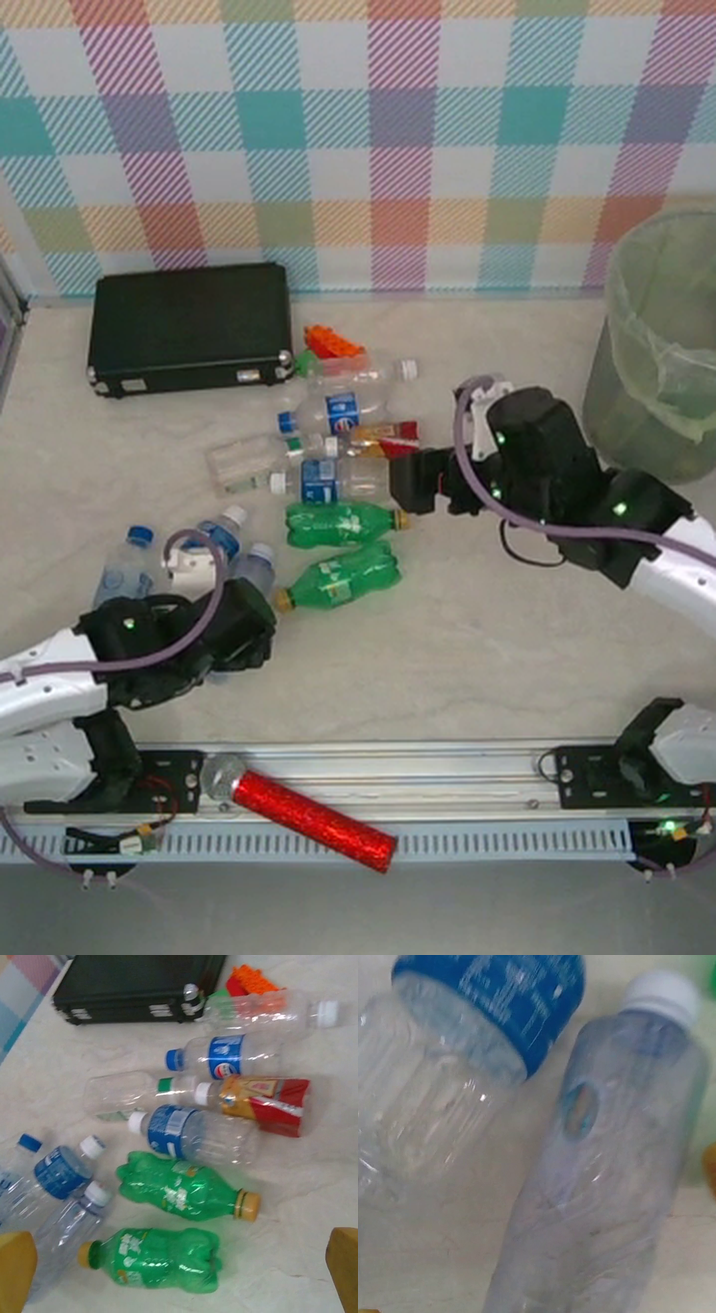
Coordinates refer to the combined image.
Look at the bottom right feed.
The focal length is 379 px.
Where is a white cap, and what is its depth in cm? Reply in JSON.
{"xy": [663, 995], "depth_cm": 14.0}
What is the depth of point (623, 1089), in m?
0.131
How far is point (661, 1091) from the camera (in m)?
0.132
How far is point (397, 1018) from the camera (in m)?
0.127
